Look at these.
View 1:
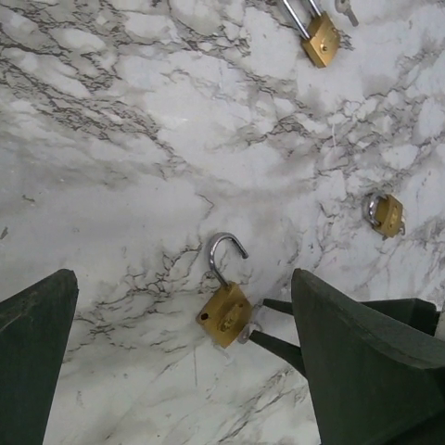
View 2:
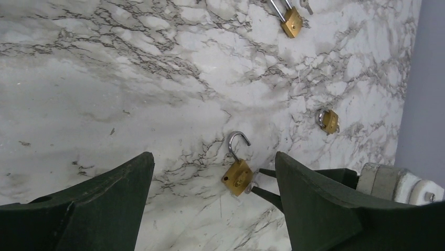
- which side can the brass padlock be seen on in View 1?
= right
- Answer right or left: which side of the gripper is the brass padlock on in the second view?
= right
